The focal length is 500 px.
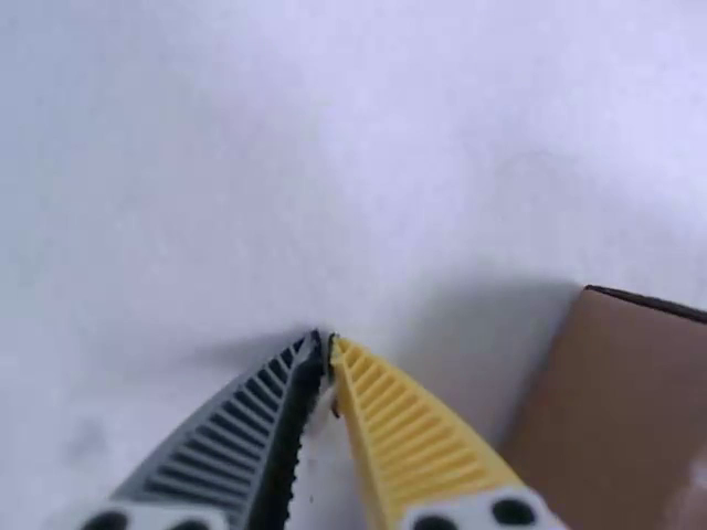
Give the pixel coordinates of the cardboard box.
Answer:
(630, 387)

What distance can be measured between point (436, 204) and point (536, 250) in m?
0.034

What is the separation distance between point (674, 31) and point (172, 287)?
166 mm

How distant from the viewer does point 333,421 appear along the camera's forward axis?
13.9 cm

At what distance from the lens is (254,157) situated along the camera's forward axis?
140 millimetres

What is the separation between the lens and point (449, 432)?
0.098 m

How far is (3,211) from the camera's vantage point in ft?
0.439

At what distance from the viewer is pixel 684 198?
15.6 centimetres

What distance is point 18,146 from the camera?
132 millimetres

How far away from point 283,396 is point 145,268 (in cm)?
6.1

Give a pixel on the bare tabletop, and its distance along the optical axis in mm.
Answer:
(330, 134), 141 mm

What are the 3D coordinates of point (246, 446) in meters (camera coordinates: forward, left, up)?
(0.094, 0.020, -0.033)

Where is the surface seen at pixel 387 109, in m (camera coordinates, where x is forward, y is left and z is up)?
(0.142, -0.009, 0.045)

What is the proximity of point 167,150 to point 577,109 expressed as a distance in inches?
4.68

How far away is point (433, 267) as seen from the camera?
0.150m

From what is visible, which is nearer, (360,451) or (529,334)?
(360,451)

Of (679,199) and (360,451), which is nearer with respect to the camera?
(360,451)

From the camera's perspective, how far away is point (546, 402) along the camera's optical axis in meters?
0.150
